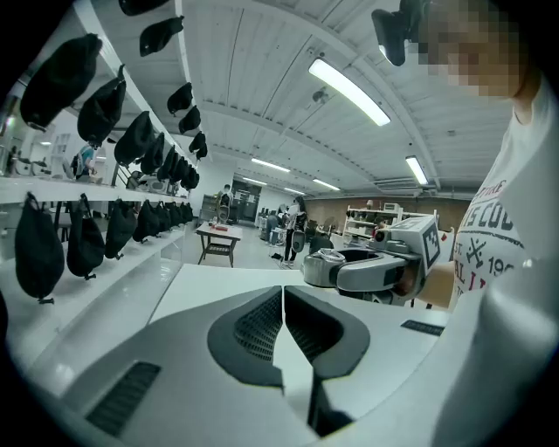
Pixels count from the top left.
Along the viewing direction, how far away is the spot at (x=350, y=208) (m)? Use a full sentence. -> Seen from the camera, the spot at (x=350, y=208) lies at a depth of 4.43 meters.
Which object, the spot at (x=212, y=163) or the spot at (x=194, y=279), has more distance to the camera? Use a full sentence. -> Seen from the camera, of the spot at (x=212, y=163) and the spot at (x=194, y=279) the further one is the spot at (x=212, y=163).
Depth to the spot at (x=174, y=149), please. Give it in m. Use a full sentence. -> The spot at (x=174, y=149) lies at roughly 0.72 meters from the camera.
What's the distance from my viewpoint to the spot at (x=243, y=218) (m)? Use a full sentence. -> The spot at (x=243, y=218) sits 4.71 meters from the camera.
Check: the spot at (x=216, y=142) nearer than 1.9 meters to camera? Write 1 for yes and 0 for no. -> 0
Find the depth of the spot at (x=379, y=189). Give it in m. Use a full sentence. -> Measured from the camera, the spot at (x=379, y=189) is 3.55 meters away.
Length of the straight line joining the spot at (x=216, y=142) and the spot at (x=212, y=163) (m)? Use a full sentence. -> The straight-line distance between the spot at (x=216, y=142) and the spot at (x=212, y=163) is 0.94 meters.
